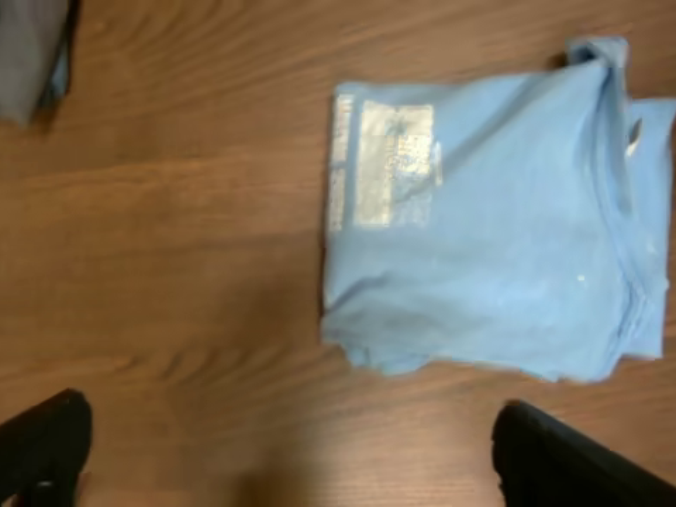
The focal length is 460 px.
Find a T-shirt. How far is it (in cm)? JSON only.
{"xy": [492, 241], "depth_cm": 32.5}
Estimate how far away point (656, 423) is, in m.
0.342
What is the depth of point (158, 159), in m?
0.375
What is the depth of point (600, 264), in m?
0.318
